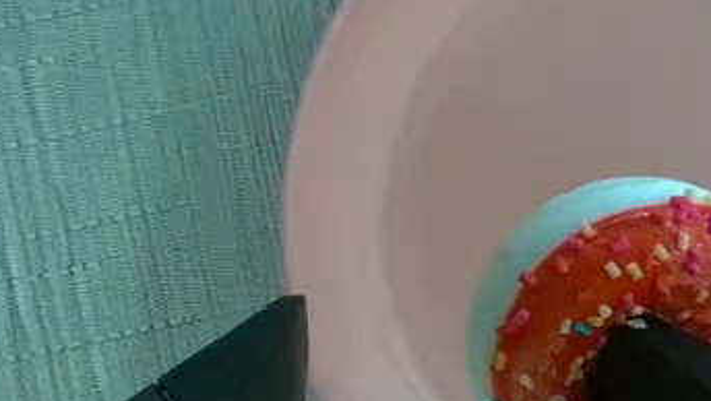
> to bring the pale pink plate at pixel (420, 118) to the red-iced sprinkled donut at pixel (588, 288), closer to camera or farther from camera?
Closer.
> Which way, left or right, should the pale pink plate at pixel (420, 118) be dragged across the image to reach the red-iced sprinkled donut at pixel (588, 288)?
Right.
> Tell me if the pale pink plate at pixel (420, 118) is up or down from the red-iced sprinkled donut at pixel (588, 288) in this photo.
Up.
